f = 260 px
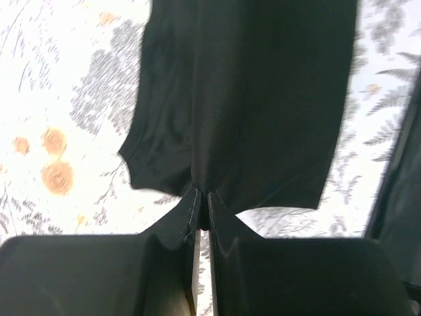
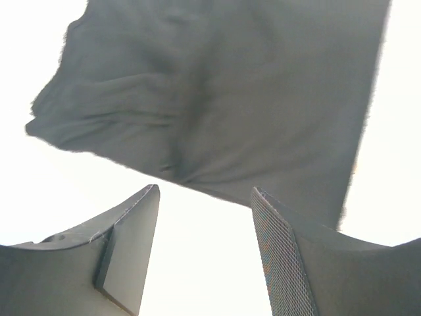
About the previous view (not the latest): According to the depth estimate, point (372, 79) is 10.2 inches from the camera.
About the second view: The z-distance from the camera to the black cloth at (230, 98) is 11.3 inches.
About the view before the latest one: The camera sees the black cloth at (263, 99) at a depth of 9.6 inches.
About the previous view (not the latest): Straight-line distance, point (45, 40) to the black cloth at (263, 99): 9.3 inches.
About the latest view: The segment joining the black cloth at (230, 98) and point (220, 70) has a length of 1.5 inches.
